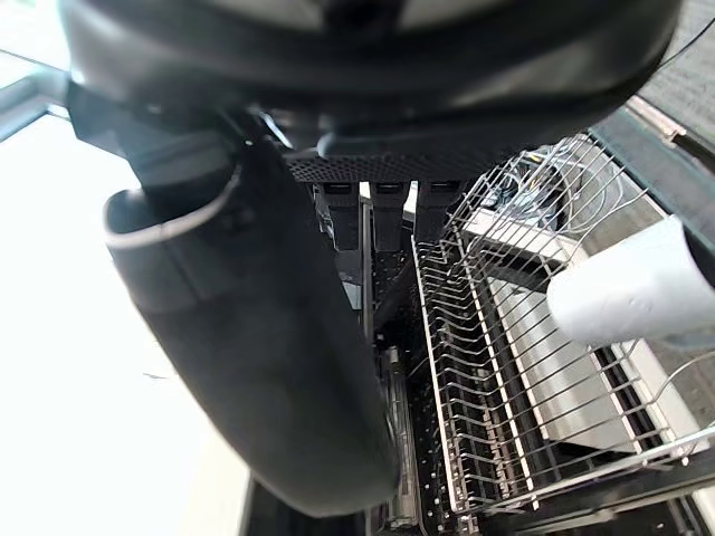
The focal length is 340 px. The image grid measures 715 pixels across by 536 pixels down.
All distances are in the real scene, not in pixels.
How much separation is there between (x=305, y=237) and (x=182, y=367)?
0.033m

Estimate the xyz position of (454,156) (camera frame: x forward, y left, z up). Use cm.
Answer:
(7.3, -2.0, 2.5)

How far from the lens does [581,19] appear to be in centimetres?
4.1

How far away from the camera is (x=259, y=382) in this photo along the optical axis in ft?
0.212

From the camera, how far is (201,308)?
0.057 metres

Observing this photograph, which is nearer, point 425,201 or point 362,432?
point 362,432

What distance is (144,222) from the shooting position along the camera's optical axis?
0.187ft

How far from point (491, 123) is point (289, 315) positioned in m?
0.048

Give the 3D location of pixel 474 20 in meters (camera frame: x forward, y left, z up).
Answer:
(0.042, -0.014, 0.032)

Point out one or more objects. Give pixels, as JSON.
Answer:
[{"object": "pale cylinder", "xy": [637, 293]}]

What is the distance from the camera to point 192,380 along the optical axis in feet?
0.205

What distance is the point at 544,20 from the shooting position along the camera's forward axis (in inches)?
1.64

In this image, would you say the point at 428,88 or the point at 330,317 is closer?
the point at 428,88

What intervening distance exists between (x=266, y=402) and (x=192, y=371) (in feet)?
0.049

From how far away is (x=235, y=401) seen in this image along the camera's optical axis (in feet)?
0.214

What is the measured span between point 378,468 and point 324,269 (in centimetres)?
5.2

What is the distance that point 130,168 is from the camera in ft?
0.181

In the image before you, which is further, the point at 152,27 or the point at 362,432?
the point at 362,432
